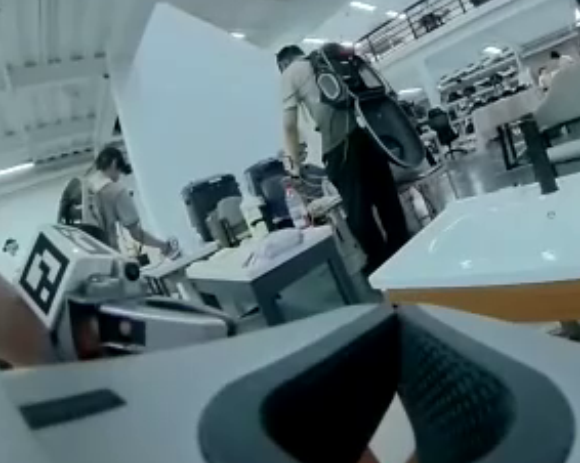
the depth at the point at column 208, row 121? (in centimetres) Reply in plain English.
Along the camera's viewing axis, the point at column 208, row 121 is 362.0 cm out.

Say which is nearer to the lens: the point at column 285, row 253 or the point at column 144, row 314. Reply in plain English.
For the point at column 285, row 253 versus the point at column 144, row 314, closer to the camera is the point at column 144, row 314.

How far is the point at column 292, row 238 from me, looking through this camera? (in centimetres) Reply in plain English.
Measured from the camera, the point at column 292, row 238 is 116.8 cm away.

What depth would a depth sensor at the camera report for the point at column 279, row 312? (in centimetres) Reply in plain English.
The depth of the point at column 279, row 312 is 113.3 cm.

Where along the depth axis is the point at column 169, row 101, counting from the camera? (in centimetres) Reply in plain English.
From the lens, the point at column 169, row 101 is about 332.5 cm away.

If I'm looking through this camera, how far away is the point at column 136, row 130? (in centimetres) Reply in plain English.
Measured from the camera, the point at column 136, row 130 is 310.3 cm away.

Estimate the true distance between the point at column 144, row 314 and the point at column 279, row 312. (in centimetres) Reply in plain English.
The direct distance between the point at column 144, row 314 and the point at column 279, row 312 works out to 89.6 cm.

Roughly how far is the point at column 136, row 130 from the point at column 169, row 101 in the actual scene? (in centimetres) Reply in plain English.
The segment joining the point at column 136, row 130 and the point at column 169, row 101 has a length of 50.4 cm.

